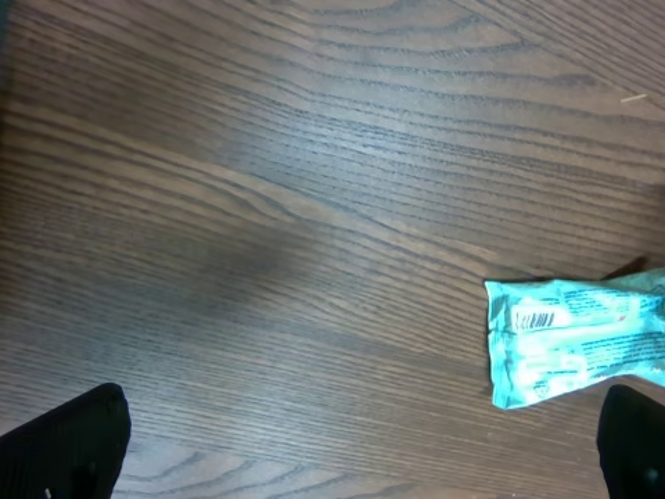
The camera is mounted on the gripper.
Find the depth of the point at (396,203).
A. 11.9 cm
B. 25.3 cm
B. 25.3 cm
Guess how far the point at (473,103) is from the lens.
A. 12.1 cm
B. 24.9 cm
B. 24.9 cm
Tell me if the point at (117,471) is farther away than the point at (24,63).
A. No
B. Yes
A. No
In this picture, how far from the camera is the point at (363,318)?
A. 54.9 cm
B. 18.4 cm
C. 26.5 cm
D. 38.1 cm
C. 26.5 cm
Is distance camera to the point at (525,209) smaller than 42 cm?
A. No
B. Yes
B. Yes
Tell me the distance from the camera to the point at (103,277).
A. 23.5 cm
B. 36.9 cm
C. 58.2 cm
A. 23.5 cm
